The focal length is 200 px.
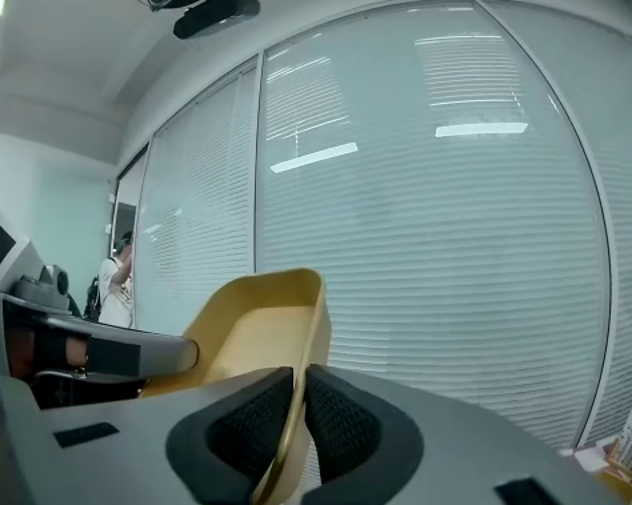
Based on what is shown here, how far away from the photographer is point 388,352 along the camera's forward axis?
0.468 m

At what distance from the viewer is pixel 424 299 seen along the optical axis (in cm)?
45.2

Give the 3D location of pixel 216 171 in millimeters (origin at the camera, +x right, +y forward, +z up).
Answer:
(-425, 785, 359)

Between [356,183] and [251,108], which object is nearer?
[356,183]

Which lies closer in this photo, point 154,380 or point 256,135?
point 154,380

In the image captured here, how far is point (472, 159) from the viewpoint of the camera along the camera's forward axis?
43.1cm

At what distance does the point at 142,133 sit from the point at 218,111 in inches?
46.16

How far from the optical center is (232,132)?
0.779m

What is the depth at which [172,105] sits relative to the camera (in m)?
1.097

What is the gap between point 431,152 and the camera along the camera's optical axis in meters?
0.474

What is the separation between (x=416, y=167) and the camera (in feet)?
1.600

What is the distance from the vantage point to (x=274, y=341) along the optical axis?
0.473 feet

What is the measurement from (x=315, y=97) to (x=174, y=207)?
845 millimetres

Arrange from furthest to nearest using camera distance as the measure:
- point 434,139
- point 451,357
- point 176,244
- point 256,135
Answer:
point 176,244 → point 256,135 → point 434,139 → point 451,357

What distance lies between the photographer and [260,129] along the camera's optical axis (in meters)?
0.707

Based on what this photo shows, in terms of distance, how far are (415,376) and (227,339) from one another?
0.496m

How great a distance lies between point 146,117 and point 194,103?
937 mm

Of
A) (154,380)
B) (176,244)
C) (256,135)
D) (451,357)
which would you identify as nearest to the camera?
(154,380)

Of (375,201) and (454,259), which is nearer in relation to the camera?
(454,259)

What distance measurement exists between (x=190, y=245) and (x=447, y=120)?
1.046m

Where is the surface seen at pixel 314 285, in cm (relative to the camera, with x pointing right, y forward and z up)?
(-0.1, 15.3, -2.6)

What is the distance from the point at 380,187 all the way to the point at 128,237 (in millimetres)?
2001

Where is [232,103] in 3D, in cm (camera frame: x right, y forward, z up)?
(-39.4, 82.0, 74.2)
